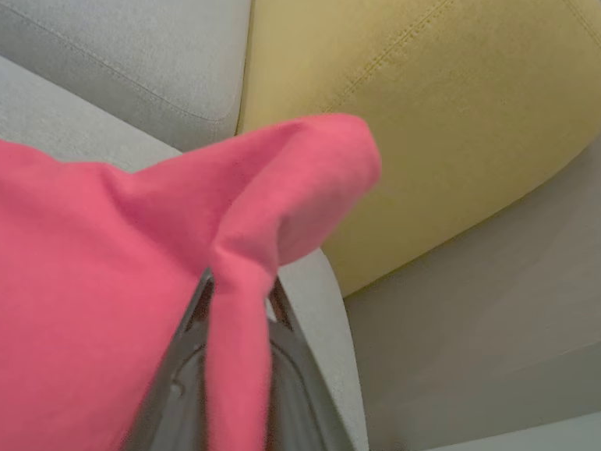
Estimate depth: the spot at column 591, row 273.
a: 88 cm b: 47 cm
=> b: 47 cm
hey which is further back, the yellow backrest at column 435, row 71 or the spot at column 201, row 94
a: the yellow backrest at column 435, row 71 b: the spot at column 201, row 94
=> b: the spot at column 201, row 94
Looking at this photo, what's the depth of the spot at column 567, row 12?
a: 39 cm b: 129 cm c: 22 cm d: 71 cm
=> a: 39 cm
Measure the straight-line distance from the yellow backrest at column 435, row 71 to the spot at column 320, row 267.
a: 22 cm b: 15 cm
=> a: 22 cm
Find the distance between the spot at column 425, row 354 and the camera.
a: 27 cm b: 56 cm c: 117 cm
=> b: 56 cm
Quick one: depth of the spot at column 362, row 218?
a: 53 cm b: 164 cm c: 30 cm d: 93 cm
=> a: 53 cm
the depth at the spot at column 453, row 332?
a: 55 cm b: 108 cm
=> a: 55 cm
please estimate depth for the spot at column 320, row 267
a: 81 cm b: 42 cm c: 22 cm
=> b: 42 cm
